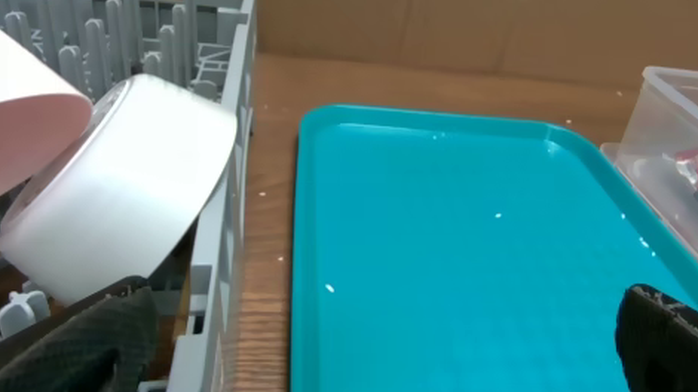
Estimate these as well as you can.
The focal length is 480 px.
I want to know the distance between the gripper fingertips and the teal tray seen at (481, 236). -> 0.283 m
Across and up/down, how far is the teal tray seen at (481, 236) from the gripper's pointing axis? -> right: 0.070 m, then down: 0.159 m
